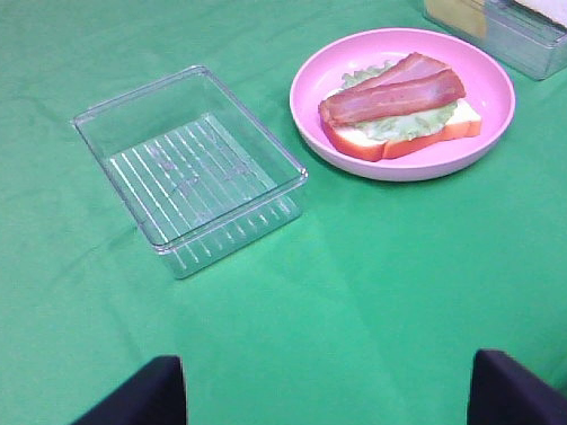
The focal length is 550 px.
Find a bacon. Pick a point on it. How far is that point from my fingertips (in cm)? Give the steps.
Where the fingertips would meet: at (324, 392), depth ≈ 12.1 cm
Bacon: at (353, 106), depth ≈ 51.6 cm
Forward = object depth - fingertip depth = 51.6 - 12.1 = 39.5 cm
Right of the fingertips ≈ 2.7 cm
Down from the fingertips ≈ -16.1 cm
Straight-line distance = sqrt(forward^2 + right^2 + down^2) = sqrt(39.5^2 + 2.7^2 + (-16.1)^2) = 42.7 cm
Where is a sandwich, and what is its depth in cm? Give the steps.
Pixel: (390, 112)
Edges: (322, 128), (463, 89)
Apparent size = sqrt((463 - 322)^2 + (128 - 89)^2) = 146 px
True size ≈ 13.6 cm
Distance = focal length * true size / apparent size = 550 * 13.6 / 146 = 51.2 cm
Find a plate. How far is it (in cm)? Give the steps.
Pixel: (488, 85)
Edges: (290, 104), (514, 104)
Apparent size = 514 - 290 = 224 px
True size ≈ 20.7 cm
Distance = focal length * true size / apparent size = 550 * 20.7 / 224 = 50.8 cm
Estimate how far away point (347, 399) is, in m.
0.375
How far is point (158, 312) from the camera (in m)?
0.424
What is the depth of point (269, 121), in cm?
55.7
